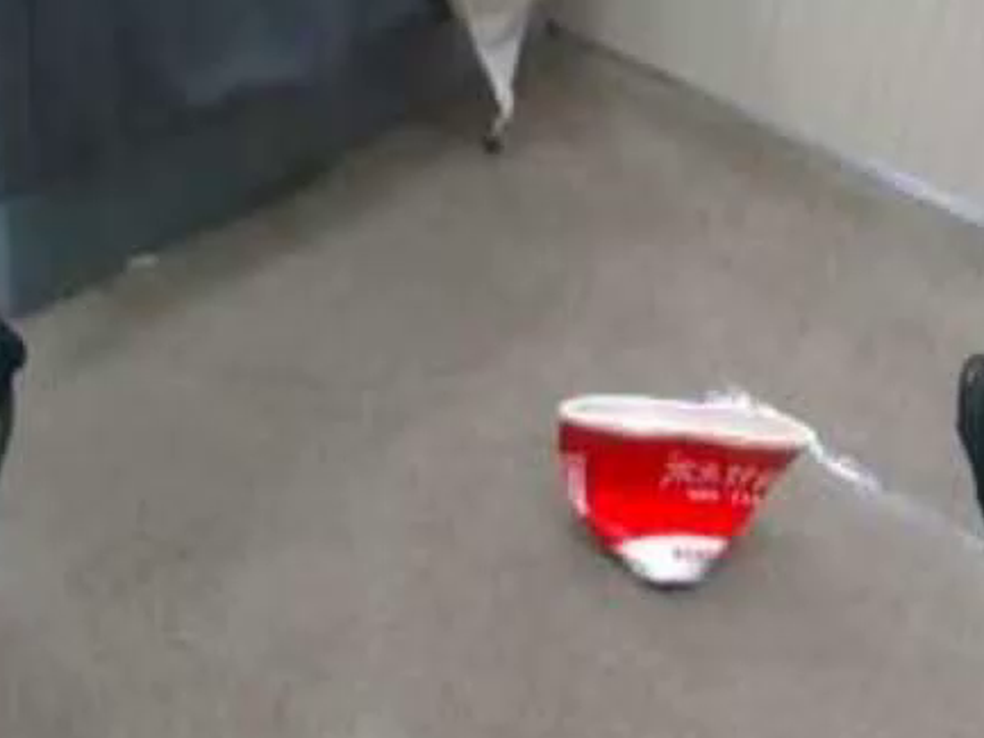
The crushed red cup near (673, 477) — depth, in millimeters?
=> 708mm.
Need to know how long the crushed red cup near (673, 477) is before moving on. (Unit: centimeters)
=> 13.1cm.
